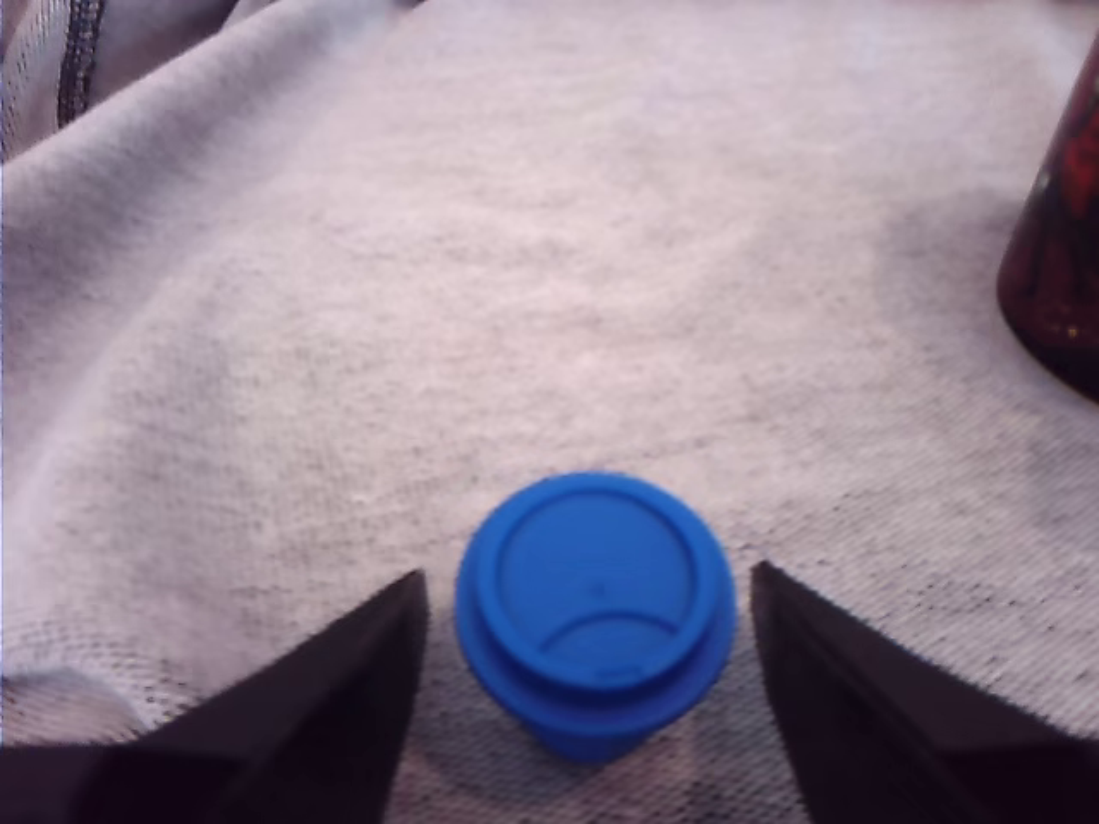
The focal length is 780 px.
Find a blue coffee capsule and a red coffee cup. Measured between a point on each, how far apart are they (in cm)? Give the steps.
Blue coffee capsule: pixel (596, 611), depth ≈ 9.3 cm
Red coffee cup: pixel (1056, 265), depth ≈ 16.0 cm
Gap across the image ≈ 11.2 cm
Depth gap = 16.0 − 9.3 = 6.7 cm
Distance = √(gap across the image² + depth gap²) = √(11.2² + 6.7²) = 13.1 cm
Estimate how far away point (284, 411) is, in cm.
15.9
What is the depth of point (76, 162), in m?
0.180
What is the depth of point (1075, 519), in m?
0.144
